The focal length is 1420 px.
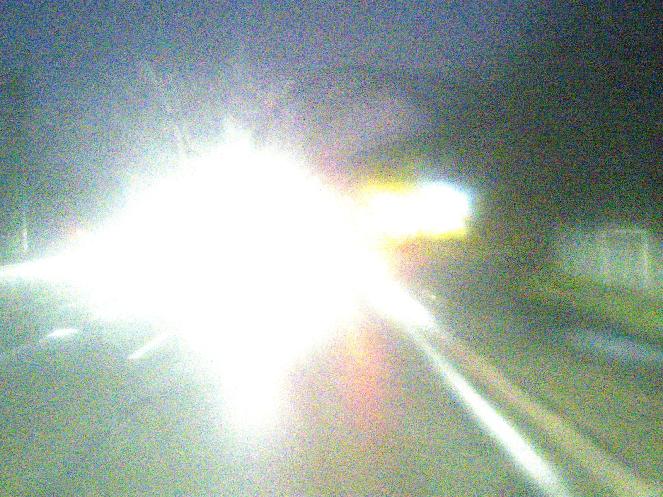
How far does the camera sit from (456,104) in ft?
206

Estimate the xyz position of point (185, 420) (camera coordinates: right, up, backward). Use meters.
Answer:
(-1.17, -1.36, -11.31)

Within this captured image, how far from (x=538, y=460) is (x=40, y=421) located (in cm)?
431

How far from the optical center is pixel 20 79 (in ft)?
135

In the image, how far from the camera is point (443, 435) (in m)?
10.3

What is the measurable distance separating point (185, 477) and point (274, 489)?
2.02 feet

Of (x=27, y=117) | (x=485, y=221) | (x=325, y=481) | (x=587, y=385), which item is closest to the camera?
(x=325, y=481)

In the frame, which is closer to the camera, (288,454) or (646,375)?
(288,454)

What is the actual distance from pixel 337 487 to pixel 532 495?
1146mm

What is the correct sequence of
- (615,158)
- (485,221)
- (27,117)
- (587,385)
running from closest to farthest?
(587,385)
(615,158)
(27,117)
(485,221)

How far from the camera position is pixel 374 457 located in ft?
30.7

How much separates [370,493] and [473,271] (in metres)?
63.4

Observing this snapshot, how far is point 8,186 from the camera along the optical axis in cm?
4146

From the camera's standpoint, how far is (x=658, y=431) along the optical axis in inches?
371

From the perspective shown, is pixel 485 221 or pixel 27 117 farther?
pixel 485 221

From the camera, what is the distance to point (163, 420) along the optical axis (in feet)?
36.8

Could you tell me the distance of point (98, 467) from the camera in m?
9.21

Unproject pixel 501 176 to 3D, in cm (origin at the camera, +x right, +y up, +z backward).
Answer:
(753, 317, -6293)

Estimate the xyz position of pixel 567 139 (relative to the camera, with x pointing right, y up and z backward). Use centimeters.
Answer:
(571, 263, -3447)

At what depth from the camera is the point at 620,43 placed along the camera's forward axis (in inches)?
1248

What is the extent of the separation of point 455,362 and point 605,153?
17876mm

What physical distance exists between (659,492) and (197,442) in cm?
382

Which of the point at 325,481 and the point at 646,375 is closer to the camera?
the point at 325,481
